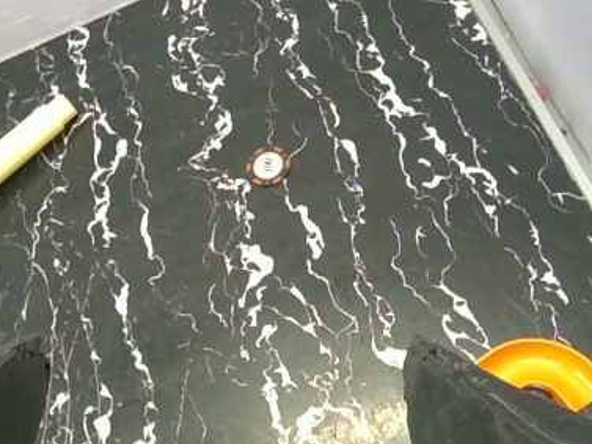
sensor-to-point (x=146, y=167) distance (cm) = 59.2
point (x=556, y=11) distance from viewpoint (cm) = 51.6
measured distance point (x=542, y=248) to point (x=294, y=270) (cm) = 19.1
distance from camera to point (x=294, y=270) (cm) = 51.8
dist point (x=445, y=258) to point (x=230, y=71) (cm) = 28.4
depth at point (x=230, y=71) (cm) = 62.3
